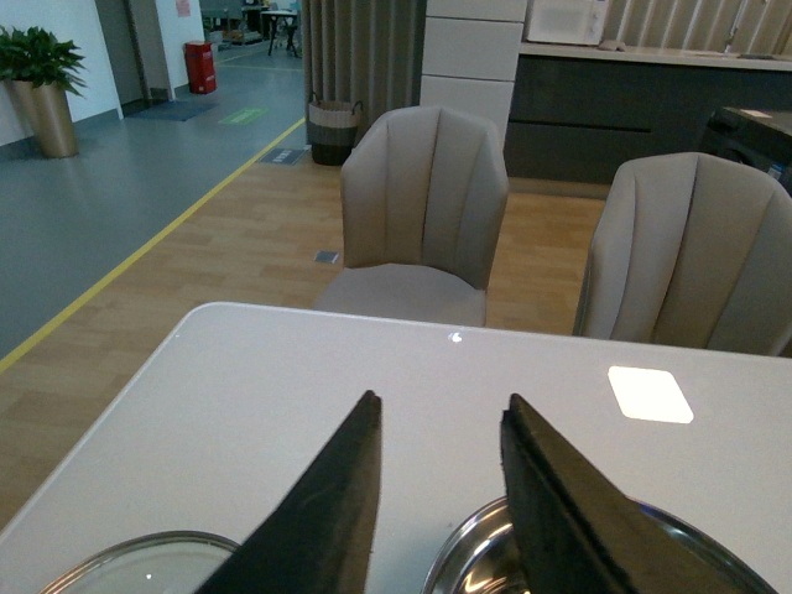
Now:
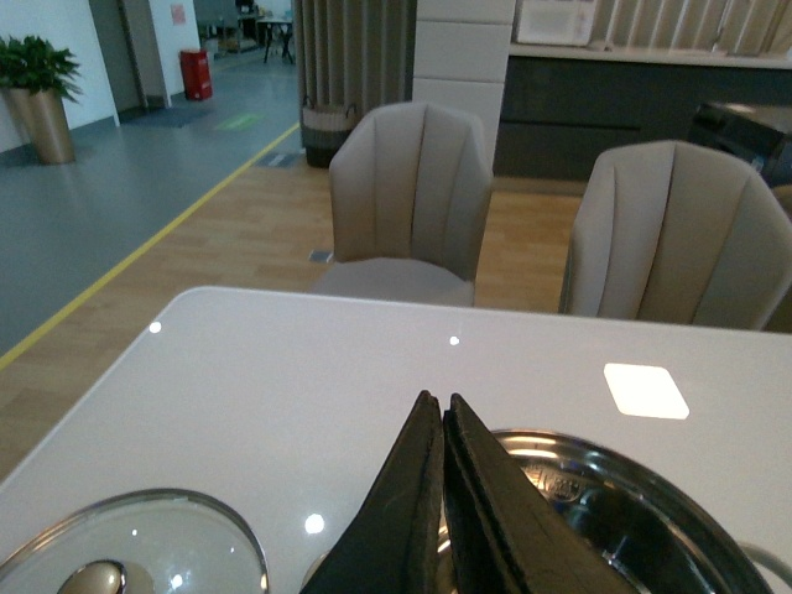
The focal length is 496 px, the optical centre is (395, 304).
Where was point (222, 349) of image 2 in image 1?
[237, 371]
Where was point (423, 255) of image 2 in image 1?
[434, 261]
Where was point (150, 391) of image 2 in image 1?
[164, 418]
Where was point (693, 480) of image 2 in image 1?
[733, 525]
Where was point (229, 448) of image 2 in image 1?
[248, 483]
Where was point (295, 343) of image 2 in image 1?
[312, 365]
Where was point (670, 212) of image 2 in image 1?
[690, 225]
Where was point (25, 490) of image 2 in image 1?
[37, 530]
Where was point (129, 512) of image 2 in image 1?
[146, 557]
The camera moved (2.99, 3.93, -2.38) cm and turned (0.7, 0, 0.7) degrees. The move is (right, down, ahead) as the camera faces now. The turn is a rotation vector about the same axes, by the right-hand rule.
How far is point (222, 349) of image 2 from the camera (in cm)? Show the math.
Same point in image 1: (237, 371)
Lens distortion: small
With the camera's turn undone = (237, 371) rotated by (-0.7, 0, -0.7) degrees = (238, 379)
Parallax in y = 379 - 349 = 30 px
Pixels from centre = 379 - 304 = 75 px
Depth = (focal length · move down - pixels from centre · move ahead) / parallax = (496 · 3.93 - 75 · (-2.38)) / 30 = (1949.28 - (-178.5)) / 30 = 2127.78 / 30 = 70.9 cm
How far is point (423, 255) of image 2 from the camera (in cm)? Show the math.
Same point in image 1: (434, 261)
Lens distortion: small
With the camera's turn undone = (434, 261) rotated by (-0.7, 0, -0.7) degrees = (433, 267)
Parallax in y = 267 - 255 = 12 px
Pixels from centre = 267 - 304 = -37 px
Depth = (focal length · move down - pixels from centre · move ahead) / parallax = (496 · 3.93 - (-37) · (-2.38)) / 12 = (1949.28 - 88.06) / 12 = 1861.22 / 12 = 155.1 cm
